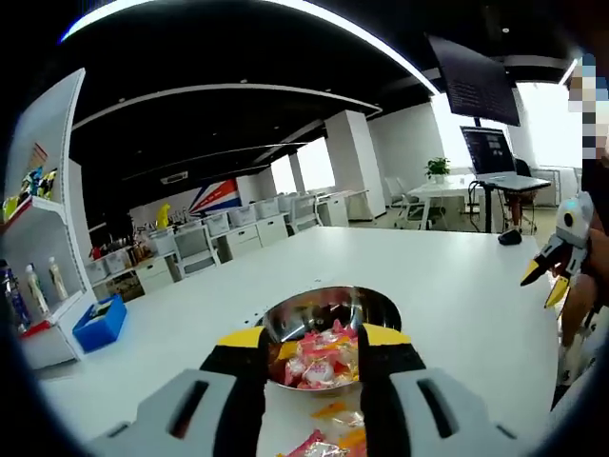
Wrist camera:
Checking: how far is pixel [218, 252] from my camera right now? About 2416 mm.
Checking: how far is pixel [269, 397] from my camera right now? About 210 mm.
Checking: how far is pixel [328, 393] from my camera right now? About 150 mm.
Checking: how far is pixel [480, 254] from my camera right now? About 414 mm.
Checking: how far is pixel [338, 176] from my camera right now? About 4516 mm.
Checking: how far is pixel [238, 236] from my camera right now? About 2245 mm.
